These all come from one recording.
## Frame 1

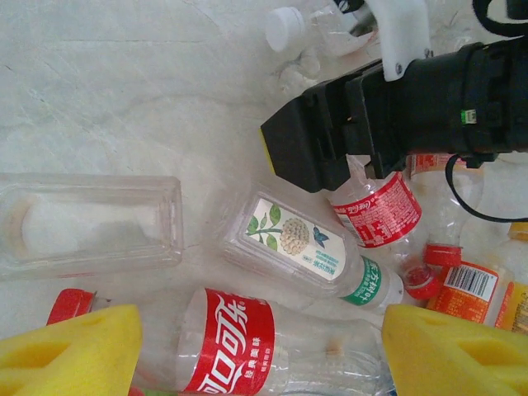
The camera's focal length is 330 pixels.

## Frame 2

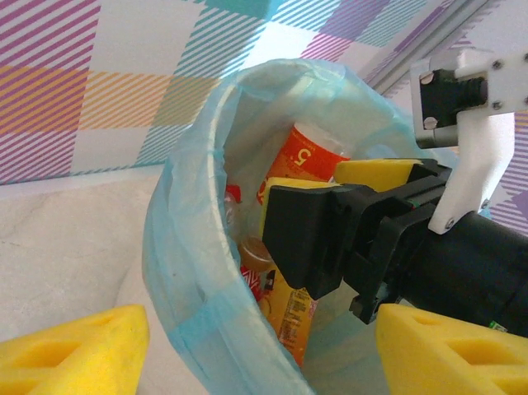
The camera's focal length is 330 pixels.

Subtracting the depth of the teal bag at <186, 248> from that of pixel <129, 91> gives twenty-one centimetres.
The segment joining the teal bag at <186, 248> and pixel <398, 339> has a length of nine centimetres.
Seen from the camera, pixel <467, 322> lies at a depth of eight centimetres.
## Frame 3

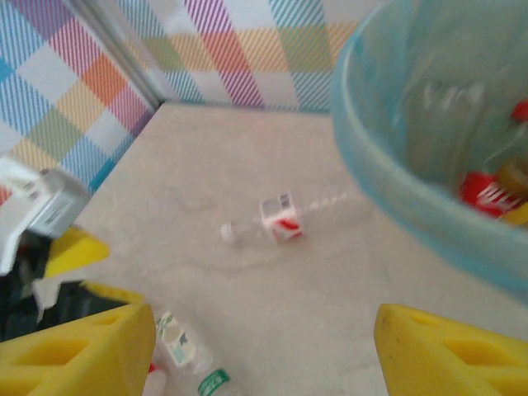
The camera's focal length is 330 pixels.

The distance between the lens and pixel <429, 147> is thirty-one centimetres.
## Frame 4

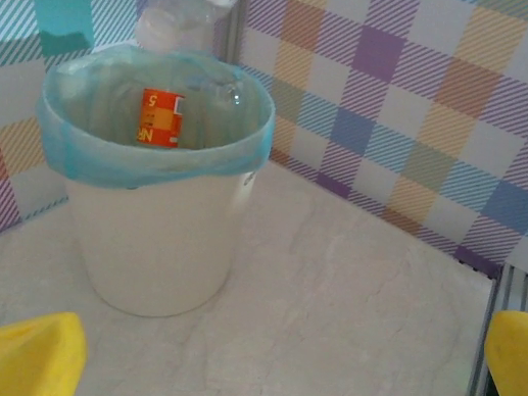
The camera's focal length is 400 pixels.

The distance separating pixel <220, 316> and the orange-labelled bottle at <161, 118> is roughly thirty centimetres.
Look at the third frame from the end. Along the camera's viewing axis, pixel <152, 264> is sixteen centimetres out.
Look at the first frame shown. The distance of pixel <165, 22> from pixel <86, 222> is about seventeen centimetres.
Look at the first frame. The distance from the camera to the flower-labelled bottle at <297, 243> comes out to twenty-one centimetres.
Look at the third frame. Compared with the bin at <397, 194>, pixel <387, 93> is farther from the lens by ten centimetres.
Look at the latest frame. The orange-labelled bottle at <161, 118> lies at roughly fifty-six centimetres from the camera.
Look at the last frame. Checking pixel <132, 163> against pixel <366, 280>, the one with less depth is pixel <132, 163>.
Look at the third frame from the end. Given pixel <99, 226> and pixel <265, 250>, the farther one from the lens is pixel <99, 226>.
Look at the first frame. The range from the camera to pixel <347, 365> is twenty-seven centimetres.
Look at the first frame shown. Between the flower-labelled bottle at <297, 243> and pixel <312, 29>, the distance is twenty centimetres.
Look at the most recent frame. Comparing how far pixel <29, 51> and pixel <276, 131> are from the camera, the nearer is pixel <29, 51>.
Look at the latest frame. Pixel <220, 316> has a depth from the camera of sixty centimetres.
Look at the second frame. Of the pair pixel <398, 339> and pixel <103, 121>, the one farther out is pixel <103, 121>.
